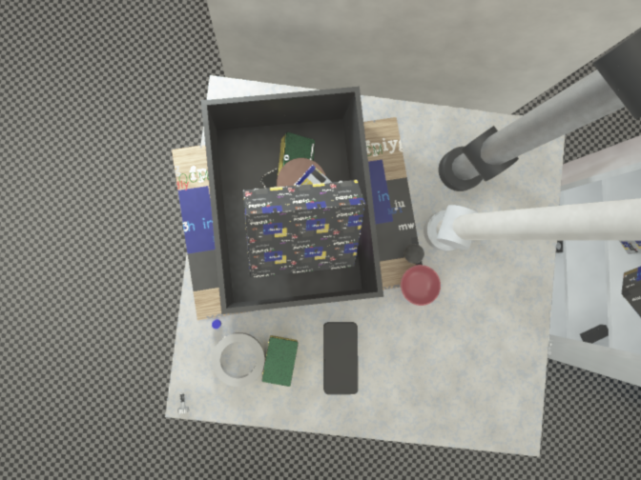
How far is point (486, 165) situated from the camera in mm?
958

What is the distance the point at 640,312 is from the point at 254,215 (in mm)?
643

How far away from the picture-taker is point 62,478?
1.867 m

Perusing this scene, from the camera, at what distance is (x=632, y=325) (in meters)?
1.622

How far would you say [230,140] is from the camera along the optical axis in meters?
1.092

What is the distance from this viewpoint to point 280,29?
1109mm

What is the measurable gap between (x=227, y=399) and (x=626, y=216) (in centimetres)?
80.4

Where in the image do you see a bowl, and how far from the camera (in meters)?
[421,285], 1.110 meters

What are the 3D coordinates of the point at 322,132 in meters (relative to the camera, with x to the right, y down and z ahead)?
(0.005, -0.238, 1.112)

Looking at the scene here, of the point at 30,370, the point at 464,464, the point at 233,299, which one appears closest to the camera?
the point at 233,299

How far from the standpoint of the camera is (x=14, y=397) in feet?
6.131

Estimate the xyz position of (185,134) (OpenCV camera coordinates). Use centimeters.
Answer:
(-54.6, -42.6, 199.8)

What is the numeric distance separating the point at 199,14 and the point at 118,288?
116.1 cm

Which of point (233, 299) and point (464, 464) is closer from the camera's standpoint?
point (233, 299)

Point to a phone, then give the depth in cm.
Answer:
(341, 358), 108.0 cm

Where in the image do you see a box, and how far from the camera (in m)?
(302, 227), 0.847 m

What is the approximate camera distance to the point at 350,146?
1.057 meters

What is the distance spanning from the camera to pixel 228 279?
3.301 ft

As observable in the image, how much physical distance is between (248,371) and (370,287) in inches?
12.77

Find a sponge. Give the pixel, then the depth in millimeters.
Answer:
(279, 361), 1038 millimeters
